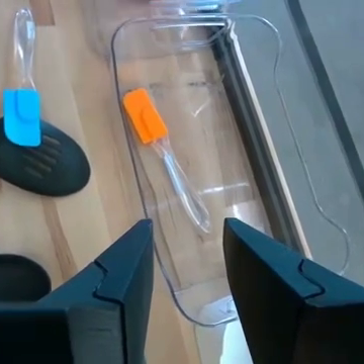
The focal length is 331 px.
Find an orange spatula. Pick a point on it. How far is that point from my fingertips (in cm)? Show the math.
Where the fingertips would meet: at (195, 235), depth ≈ 10.9 cm
Orange spatula: at (146, 116), depth ≈ 36.3 cm
Ahead = object depth - fingertip depth = 36.3 - 10.9 = 25.4 cm
Right of the fingertips ≈ -3.0 cm
Down from the fingertips ≈ -8.8 cm
Distance = √(ahead² + right² + down²) = √(25.4² + (-3.0)² + (-8.8)²) = 27.0 cm
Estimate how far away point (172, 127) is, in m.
0.381
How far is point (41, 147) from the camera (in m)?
0.309
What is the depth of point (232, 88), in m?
0.407
